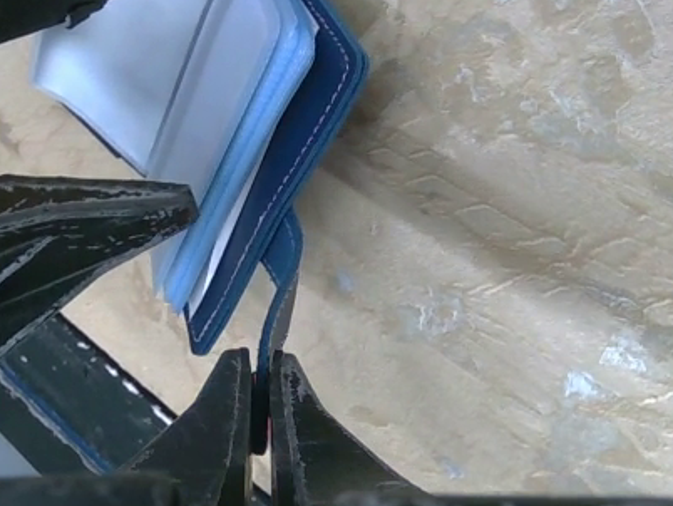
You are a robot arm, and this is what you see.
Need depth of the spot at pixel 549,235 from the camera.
around 178 millimetres
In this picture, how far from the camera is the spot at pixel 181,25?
around 198 millimetres
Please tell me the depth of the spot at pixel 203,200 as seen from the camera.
around 171 millimetres
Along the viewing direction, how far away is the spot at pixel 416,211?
around 196 millimetres
